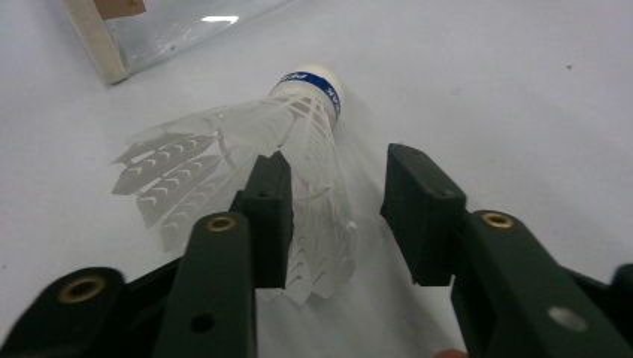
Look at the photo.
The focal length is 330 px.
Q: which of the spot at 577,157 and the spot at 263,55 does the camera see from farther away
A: The spot at 263,55
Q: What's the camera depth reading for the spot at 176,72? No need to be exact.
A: 15 cm
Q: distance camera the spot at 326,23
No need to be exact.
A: 16 cm
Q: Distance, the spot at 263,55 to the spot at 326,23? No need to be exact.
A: 4 cm
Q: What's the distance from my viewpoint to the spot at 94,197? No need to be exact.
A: 13 cm
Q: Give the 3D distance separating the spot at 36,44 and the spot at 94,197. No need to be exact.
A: 11 cm
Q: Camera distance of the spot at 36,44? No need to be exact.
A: 17 cm
